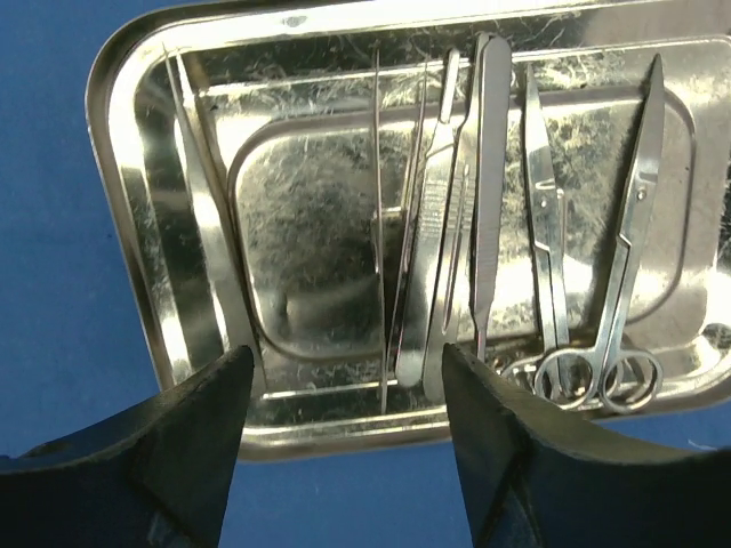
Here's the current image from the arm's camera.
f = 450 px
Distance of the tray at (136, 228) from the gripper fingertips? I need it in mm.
86 millimeters
